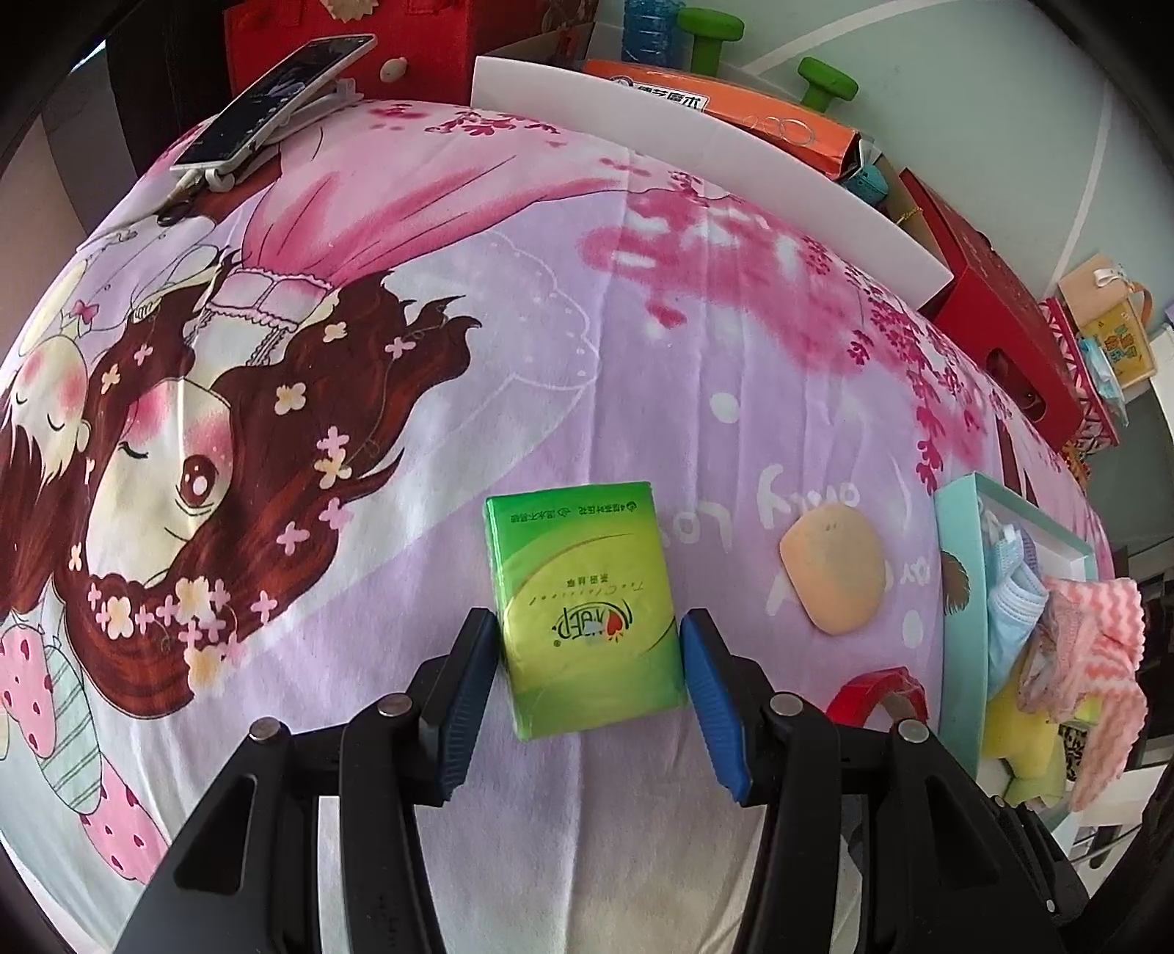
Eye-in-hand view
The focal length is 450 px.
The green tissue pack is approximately 4.5 centimetres in width.
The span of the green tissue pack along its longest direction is 6.4 centimetres.
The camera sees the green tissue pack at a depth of 11.1 centimetres.
